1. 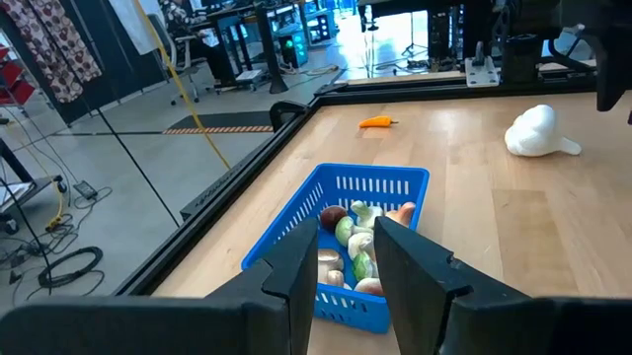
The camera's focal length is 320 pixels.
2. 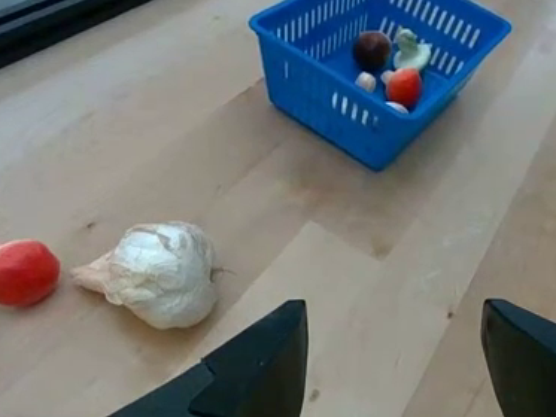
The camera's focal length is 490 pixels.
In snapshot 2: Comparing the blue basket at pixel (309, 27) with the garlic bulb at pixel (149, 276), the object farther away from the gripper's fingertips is the blue basket.
